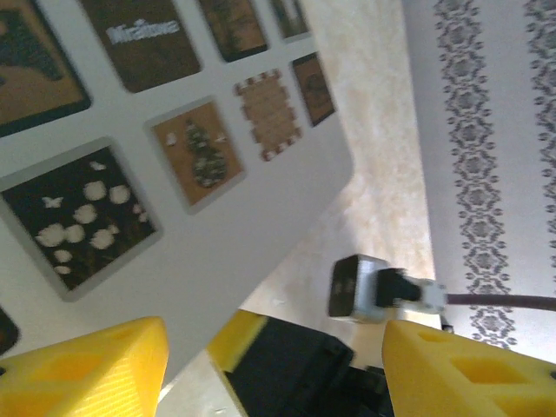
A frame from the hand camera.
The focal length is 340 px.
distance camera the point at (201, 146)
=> Approximately 13.8 cm.
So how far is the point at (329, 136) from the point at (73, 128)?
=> Approximately 14.9 cm.
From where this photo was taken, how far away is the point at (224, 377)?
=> Approximately 16.6 cm.
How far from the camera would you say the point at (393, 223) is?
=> Approximately 49.8 cm.
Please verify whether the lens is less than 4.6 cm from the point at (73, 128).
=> No.
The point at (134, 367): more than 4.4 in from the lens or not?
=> No.
